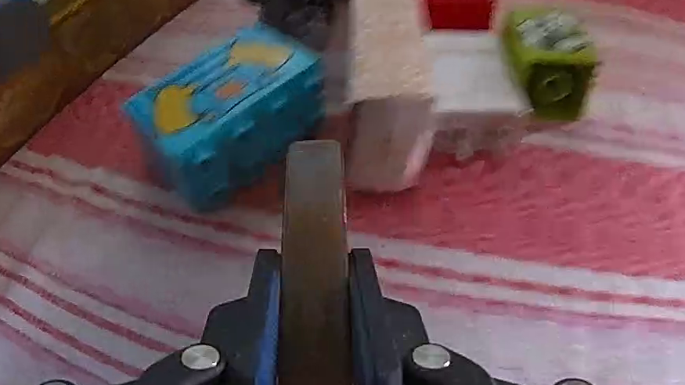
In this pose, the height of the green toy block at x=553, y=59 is 3.1 centimeters.
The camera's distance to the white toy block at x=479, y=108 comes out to 15.8 centimeters.
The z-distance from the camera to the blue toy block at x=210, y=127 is 15.0 centimeters.
